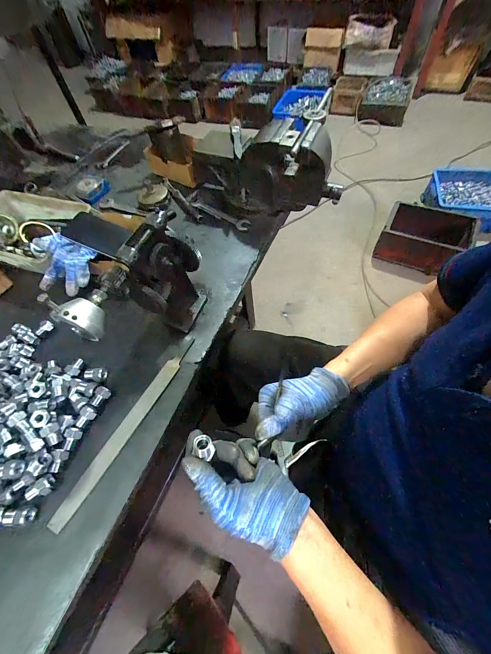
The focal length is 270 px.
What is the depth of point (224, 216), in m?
0.611
